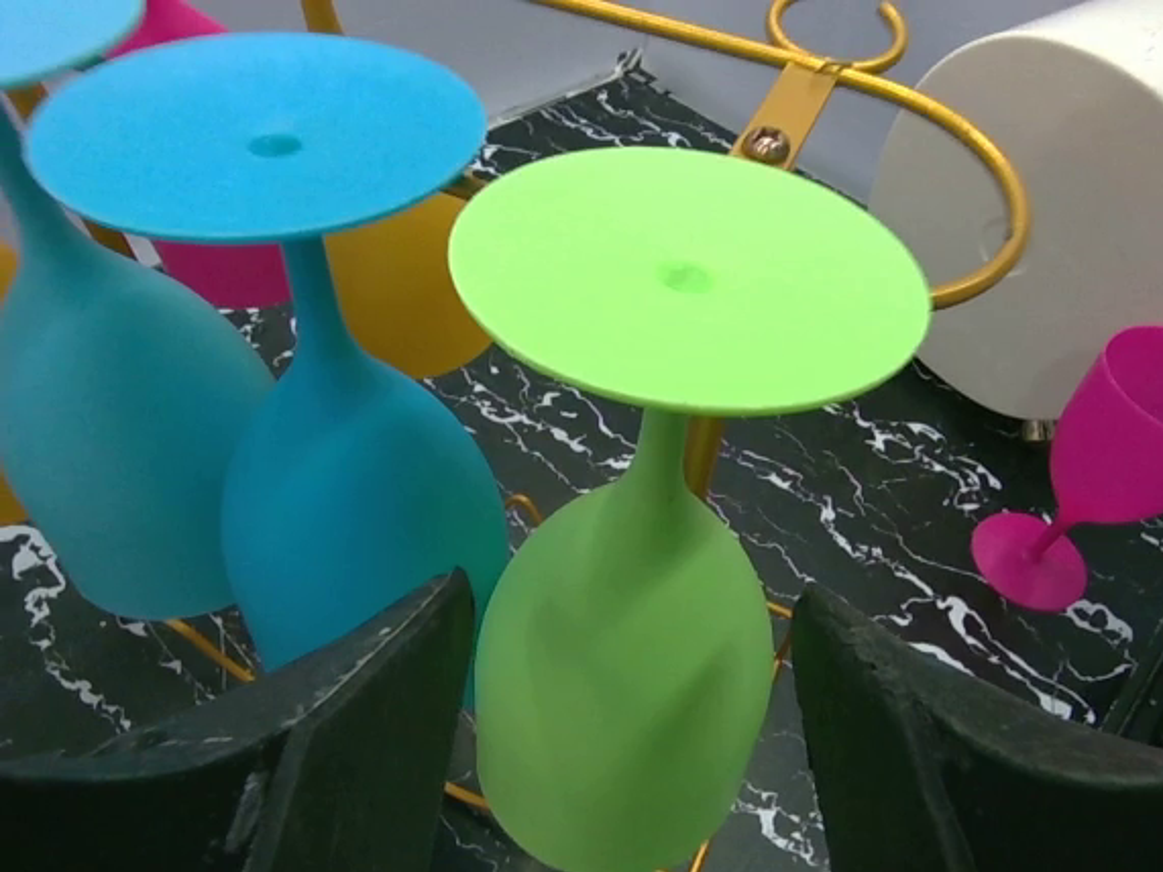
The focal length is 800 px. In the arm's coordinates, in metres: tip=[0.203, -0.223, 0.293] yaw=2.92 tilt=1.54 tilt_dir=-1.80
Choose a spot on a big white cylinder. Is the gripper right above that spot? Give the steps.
Big white cylinder: pixel (1147, 117)
Where the gripper would land: (626, 596)
Error right in the picture ≈ 0.267 m
Error up in the picture ≈ 0.328 m
Picture right, in the arm's axes = (cos(yaw), sin(yaw)) = (cos(2.92), sin(2.92)) = (-0.976, 0.220)
Picture up, in the arm's axes = (-sin(yaw), cos(yaw)) = (-0.220, -0.976)
Move = error right * picture right + error up * picture up = 0.267 * (-0.976, 0.220) + 0.328 * (-0.220, -0.976) = (-0.333, -0.261) m
Goal = tip + move = (0.203, -0.223) + (-0.333, -0.261) = (-0.130, -0.484) m
Length of the move = sqrt((-0.333)^2 + (-0.261)^2) = 0.423 m
Lined up (within 0.02 m)? 0.423 >= 0.02, so no
